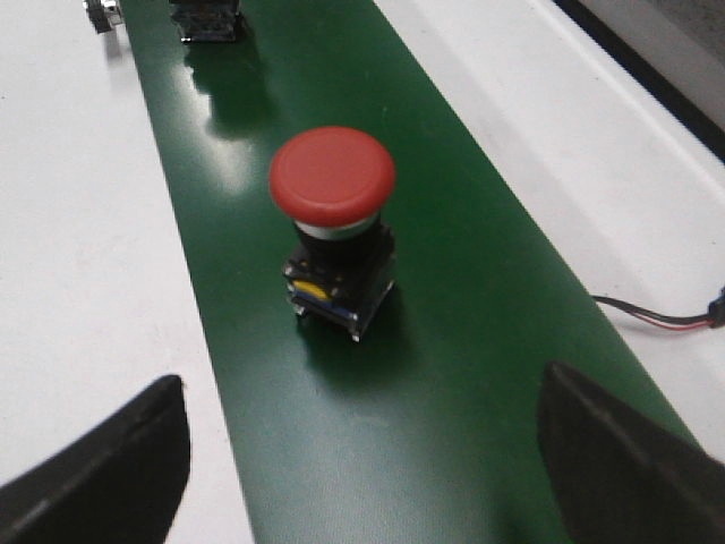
<question>Does the red button measure less than 0.7 in from side to side?</question>
<answer>No.</answer>
<question>How far away does the red button sit from the point where this was shot (inches)?</question>
<answer>The red button sits about 6.6 in away.</answer>
